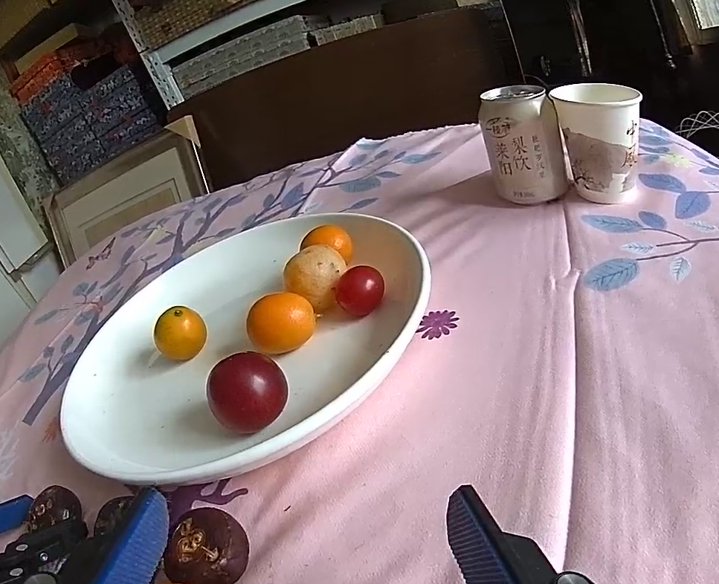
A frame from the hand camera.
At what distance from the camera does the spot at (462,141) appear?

Maybe 0.51 m.

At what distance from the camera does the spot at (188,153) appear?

Maybe 1.17 m.

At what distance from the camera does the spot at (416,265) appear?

Maybe 0.27 m.

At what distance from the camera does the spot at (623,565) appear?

Maybe 0.12 m.

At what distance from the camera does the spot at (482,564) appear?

Maybe 0.08 m.

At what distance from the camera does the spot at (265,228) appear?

Maybe 0.39 m.

